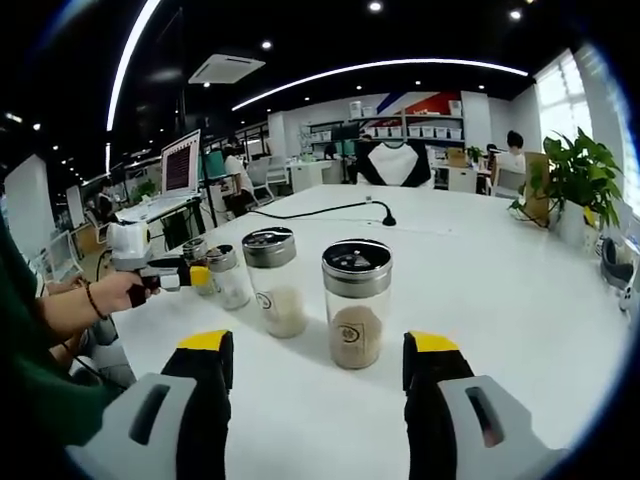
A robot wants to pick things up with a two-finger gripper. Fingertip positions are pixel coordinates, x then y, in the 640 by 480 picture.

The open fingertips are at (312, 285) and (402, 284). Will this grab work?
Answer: Yes

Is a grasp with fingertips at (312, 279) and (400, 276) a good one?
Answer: Yes

